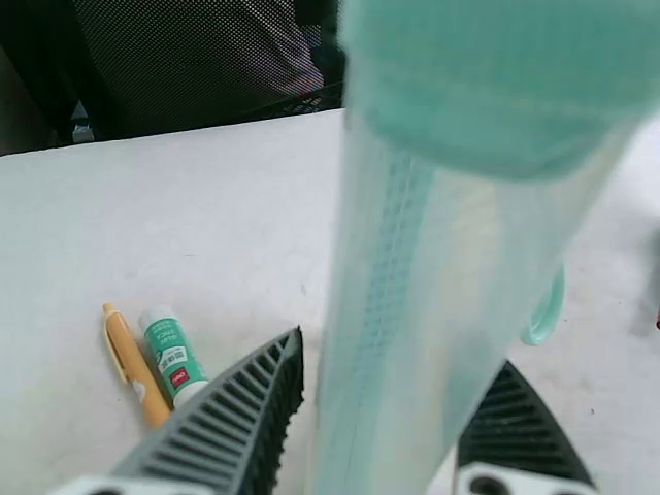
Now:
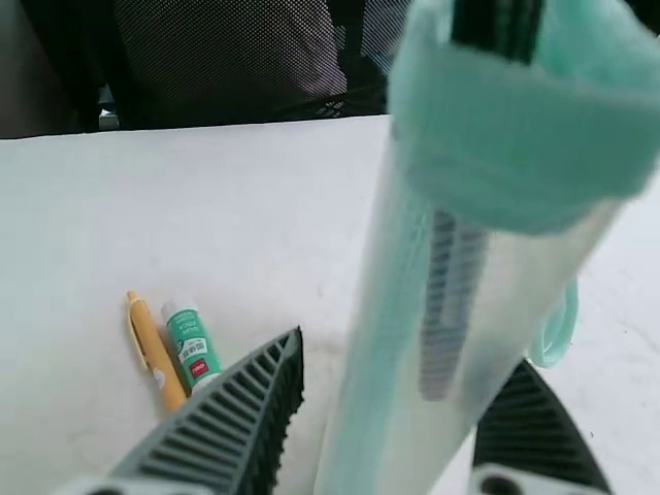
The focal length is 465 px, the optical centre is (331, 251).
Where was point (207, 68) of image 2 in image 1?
[177, 76]
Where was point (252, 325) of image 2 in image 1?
[234, 328]
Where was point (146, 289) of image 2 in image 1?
[123, 301]
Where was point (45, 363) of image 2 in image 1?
[20, 385]
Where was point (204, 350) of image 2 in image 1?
[184, 358]
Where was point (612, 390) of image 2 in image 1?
[607, 364]
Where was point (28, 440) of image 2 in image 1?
[5, 466]
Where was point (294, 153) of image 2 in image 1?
[269, 152]
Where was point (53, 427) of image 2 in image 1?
[30, 451]
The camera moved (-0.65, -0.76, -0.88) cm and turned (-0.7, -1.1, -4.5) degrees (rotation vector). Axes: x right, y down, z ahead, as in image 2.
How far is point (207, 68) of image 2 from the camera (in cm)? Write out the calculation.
Same point in image 1: (177, 76)
Lens distortion: small
Without the rotation = (177, 76) rotated by (0.7, 1.1, 4.5) degrees = (200, 59)
Disparity in y = 59 − 68 = -9 px, too small to triangulate
Depth by eye ≈ 61.5 cm
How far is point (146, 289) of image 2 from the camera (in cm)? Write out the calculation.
Same point in image 1: (123, 301)
Lens distortion: small
Without the rotation = (123, 301) rotated by (0.7, 1.1, 4.5) degrees = (131, 279)
Disparity in x = 131 − 146 = -15 px
Pixels from centre = 131 − 331 = -200 px
Depth = (focal length × move right − pixels from centre × move ahead) ÷ disparity = (465 × (-0.65) − (-200) × (-0.88)) ÷ (-15) = (-302.25 − 176) ÷ (-15) = -478.25 ÷ (-15) = 31.9 cm
